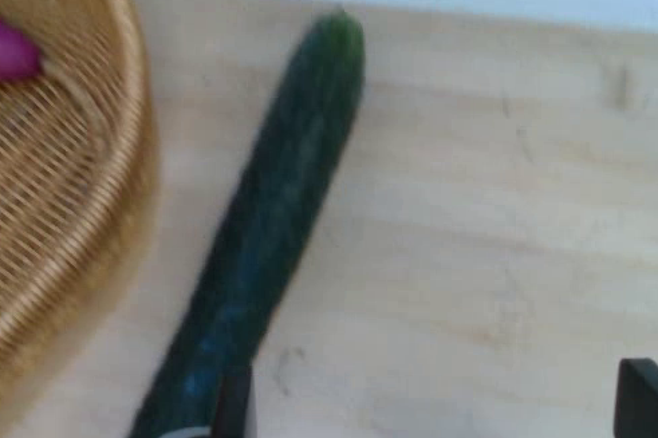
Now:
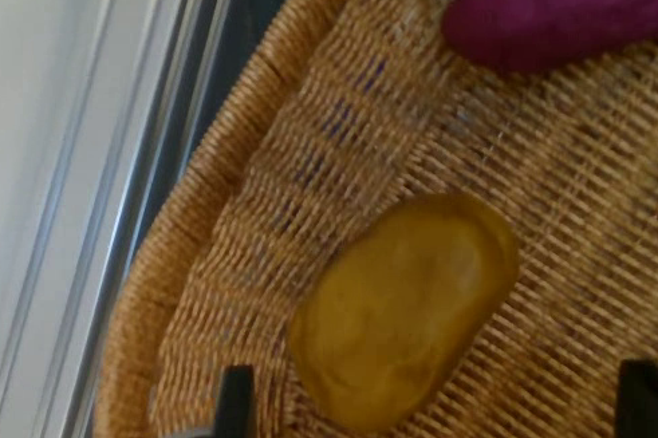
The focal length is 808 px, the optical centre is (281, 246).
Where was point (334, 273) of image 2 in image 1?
out of view
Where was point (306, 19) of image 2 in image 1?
out of view
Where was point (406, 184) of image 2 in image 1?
out of view
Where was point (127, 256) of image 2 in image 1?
out of view
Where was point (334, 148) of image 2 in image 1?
out of view
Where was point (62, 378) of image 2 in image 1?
out of view
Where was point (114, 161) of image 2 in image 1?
out of view
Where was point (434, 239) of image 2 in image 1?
out of view
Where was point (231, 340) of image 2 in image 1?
out of view
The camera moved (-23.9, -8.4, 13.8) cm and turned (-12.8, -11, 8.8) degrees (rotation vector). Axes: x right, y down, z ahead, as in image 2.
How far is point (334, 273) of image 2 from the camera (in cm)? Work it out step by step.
Same point in image 1: out of view, so can't triangulate
Depth ≈ 28.4 cm
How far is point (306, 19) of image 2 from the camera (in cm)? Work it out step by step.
Same point in image 1: out of view, so can't triangulate
Depth ≈ 29.0 cm
